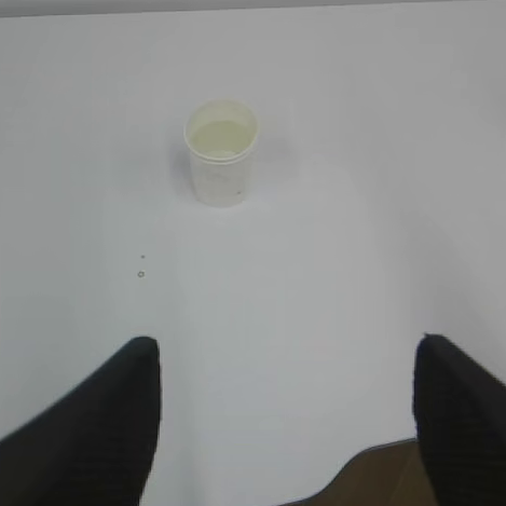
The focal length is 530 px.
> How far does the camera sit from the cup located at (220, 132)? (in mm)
approx. 521 mm
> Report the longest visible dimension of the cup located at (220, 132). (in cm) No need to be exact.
approx. 10 cm
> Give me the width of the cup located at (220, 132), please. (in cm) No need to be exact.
approx. 5 cm
